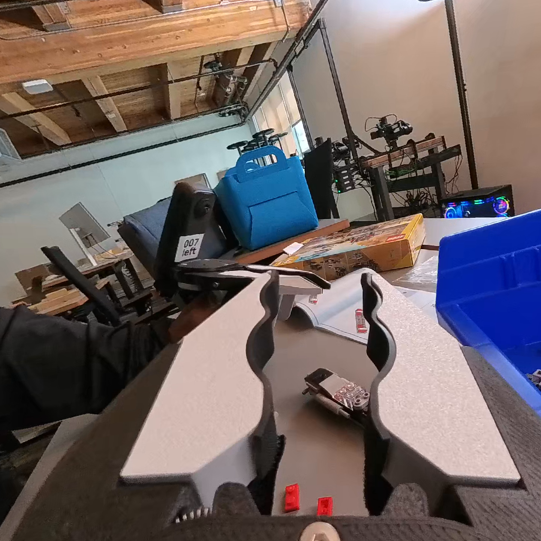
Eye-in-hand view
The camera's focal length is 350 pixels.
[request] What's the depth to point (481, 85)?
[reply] about 2705mm
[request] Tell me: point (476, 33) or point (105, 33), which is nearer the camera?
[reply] point (476, 33)
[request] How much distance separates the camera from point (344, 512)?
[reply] about 173mm
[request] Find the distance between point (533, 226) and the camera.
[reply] about 228mm
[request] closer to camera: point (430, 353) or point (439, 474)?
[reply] point (439, 474)
